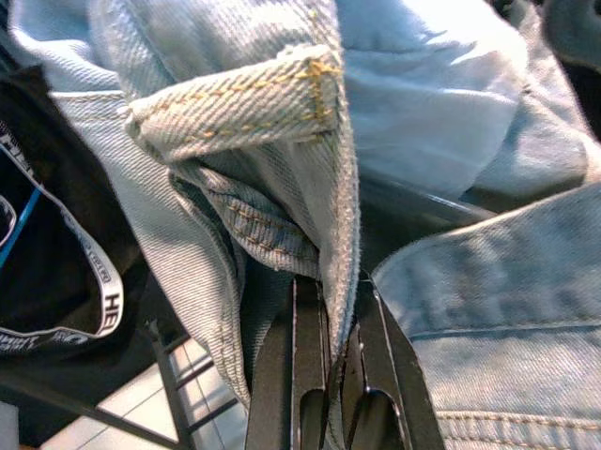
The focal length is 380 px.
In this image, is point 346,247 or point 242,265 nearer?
point 346,247

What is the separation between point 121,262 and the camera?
1.639 ft

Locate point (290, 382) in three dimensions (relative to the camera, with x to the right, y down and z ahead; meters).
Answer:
(-0.003, 0.028, 0.067)

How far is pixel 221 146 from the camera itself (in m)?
0.064

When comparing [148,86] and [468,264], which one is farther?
[468,264]

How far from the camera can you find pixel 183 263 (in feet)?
0.393

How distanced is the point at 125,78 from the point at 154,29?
11 mm

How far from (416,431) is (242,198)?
0.053 meters

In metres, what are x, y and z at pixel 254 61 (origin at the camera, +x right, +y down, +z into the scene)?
(-0.008, -0.027, 0.063)

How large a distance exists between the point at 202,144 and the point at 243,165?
14 millimetres

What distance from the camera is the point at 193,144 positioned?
0.065 metres

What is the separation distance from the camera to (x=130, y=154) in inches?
4.45

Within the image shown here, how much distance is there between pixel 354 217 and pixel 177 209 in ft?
0.200

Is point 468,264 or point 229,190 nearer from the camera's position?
point 229,190

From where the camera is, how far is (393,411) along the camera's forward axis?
2.53 inches

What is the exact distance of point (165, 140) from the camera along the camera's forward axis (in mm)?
66

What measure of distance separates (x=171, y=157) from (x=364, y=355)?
0.166ft

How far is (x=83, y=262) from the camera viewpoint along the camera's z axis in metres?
0.472

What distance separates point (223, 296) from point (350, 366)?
4.8cm

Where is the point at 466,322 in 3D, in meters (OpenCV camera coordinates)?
(0.051, 0.031, 0.121)

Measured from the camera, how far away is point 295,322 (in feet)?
0.247
